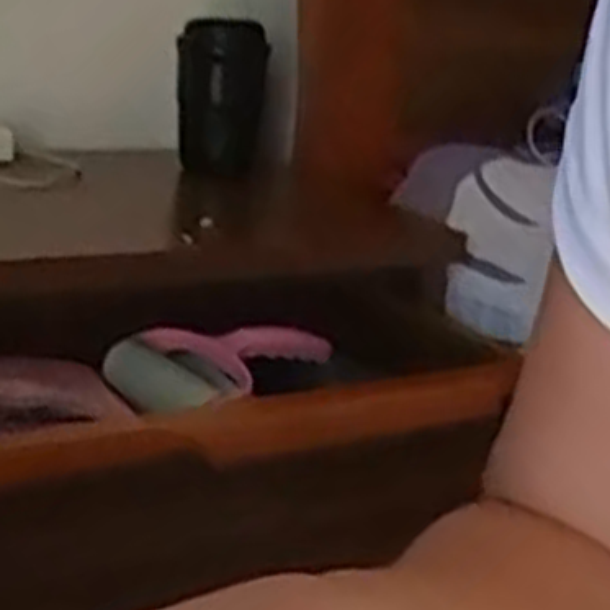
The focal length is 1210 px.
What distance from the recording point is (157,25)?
126.5 centimetres

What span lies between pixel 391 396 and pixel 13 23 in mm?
540

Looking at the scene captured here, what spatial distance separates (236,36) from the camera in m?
1.17

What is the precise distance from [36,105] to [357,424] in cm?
62.4

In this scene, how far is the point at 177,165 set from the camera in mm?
1262

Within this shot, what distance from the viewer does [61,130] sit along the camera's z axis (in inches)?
49.46

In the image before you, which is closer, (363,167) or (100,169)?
(100,169)

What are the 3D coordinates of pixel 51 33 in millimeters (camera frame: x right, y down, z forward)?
(-227, -241, 1121)

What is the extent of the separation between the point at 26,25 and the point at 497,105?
1.873ft

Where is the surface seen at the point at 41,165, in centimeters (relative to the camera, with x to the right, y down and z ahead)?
(-24.2, -12.6, 113.7)

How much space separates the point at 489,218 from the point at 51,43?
1.411 feet

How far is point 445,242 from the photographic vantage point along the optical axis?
111.7 cm

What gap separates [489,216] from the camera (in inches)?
44.83

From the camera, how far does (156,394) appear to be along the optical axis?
93.8 centimetres

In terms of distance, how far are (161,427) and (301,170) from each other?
67.9 centimetres

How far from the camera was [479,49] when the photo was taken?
1385mm

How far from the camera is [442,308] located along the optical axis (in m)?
1.07

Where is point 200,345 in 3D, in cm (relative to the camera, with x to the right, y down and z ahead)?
(-8.0, 3.2, 93.5)

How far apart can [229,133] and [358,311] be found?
10.53 inches
